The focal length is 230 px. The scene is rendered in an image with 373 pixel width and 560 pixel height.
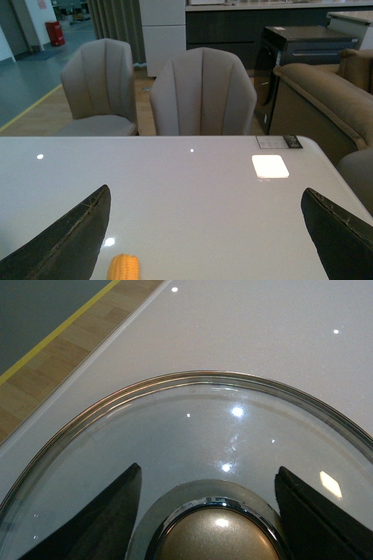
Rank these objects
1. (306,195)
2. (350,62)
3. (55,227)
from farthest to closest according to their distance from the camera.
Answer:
(350,62) > (306,195) > (55,227)

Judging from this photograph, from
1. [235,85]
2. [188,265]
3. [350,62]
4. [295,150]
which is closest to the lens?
[188,265]

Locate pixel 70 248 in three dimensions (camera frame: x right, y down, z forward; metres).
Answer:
(-0.036, 0.033, 0.071)

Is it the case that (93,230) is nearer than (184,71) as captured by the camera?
Yes

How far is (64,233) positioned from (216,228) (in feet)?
1.529

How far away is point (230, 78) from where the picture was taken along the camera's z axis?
1.000 metres

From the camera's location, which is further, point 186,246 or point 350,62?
point 350,62

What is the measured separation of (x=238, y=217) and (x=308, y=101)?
109.2 centimetres

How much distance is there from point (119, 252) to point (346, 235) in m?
0.445

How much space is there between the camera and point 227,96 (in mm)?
1021

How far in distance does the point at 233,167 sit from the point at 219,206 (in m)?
0.161

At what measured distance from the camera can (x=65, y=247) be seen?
0.223ft

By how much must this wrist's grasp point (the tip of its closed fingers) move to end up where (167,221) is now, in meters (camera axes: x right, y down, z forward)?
(-0.050, 0.150, 0.414)

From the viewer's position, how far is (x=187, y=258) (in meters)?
0.436

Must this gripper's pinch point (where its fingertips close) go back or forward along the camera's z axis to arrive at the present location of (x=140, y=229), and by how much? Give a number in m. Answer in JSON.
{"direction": "forward", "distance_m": 0.393}

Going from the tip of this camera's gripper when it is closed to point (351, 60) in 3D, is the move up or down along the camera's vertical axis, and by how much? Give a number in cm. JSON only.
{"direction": "up", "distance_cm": 53.2}

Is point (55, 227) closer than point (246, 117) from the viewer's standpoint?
Yes

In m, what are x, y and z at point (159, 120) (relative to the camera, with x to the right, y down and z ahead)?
(-0.119, -0.100, 1.016)

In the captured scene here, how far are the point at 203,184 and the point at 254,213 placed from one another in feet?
0.487

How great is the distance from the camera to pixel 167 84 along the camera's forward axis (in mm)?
999

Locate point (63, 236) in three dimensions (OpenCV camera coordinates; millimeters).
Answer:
(-37, 28, 69)

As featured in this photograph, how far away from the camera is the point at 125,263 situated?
36.8 cm

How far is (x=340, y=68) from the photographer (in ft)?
4.935

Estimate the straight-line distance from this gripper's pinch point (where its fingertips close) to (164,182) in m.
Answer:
0.538

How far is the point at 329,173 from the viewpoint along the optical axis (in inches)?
25.43

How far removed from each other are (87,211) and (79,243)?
0.010m

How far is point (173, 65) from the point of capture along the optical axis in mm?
1003
